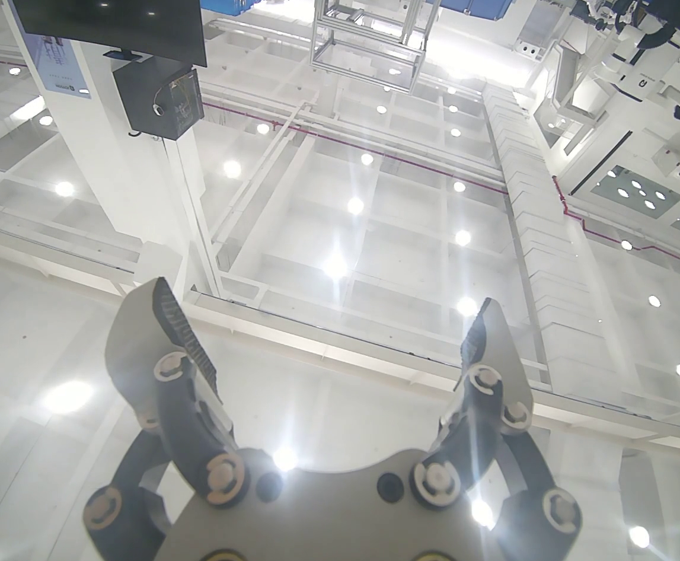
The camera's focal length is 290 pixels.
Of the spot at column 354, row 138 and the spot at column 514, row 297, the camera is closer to the spot at column 514, row 297.
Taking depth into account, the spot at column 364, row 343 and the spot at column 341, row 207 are 2.16 metres apart.
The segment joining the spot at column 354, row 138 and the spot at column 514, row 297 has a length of 3.42 metres.
